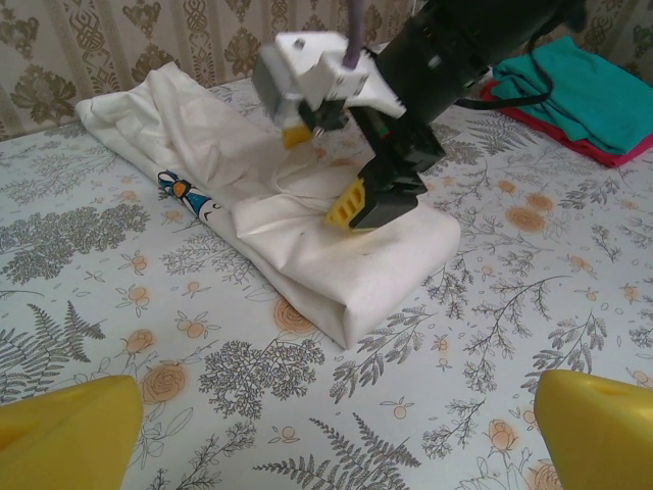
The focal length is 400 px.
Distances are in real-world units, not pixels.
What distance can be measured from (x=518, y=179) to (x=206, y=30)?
472mm

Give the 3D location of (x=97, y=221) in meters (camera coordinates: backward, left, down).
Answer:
(-0.365, 0.215, -0.023)

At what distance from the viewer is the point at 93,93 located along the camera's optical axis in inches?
20.30

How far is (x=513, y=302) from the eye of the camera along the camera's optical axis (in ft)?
1.08

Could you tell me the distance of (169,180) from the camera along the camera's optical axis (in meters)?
0.39

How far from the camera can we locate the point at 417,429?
0.825 ft

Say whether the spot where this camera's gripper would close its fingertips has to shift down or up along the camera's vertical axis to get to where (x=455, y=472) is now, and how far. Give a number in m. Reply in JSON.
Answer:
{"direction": "down", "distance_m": 0.101}

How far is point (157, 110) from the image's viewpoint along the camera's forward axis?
16.82 inches

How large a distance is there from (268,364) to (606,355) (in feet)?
0.83

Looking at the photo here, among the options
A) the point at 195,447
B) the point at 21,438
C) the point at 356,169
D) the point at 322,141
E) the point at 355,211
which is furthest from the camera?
the point at 322,141

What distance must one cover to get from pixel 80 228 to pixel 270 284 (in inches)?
7.36

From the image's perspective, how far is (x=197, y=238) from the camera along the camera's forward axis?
359 mm

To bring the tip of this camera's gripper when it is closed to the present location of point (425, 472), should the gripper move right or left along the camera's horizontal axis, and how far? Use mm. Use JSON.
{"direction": "right", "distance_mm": 55}

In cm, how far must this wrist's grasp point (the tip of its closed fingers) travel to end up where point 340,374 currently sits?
19.0

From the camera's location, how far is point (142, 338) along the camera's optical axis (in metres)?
0.28

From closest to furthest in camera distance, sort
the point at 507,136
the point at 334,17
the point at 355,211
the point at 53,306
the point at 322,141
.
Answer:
the point at 355,211 → the point at 53,306 → the point at 322,141 → the point at 507,136 → the point at 334,17

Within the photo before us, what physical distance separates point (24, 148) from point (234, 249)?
11.49 inches

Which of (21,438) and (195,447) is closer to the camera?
(21,438)

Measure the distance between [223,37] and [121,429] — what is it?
0.62m

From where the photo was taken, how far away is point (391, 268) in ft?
0.97

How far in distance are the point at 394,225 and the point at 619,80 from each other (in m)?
0.47

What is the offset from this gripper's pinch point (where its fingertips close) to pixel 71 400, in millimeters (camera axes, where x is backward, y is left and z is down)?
(15, 53, -3)

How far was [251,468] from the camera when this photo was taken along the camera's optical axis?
0.23 meters

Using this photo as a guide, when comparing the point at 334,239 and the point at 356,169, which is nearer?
the point at 334,239

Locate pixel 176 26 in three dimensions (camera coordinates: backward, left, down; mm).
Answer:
(-535, 209, -299)

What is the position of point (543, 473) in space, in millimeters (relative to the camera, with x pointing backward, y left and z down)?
(-238, -129, 138)

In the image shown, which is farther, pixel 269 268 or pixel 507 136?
pixel 507 136
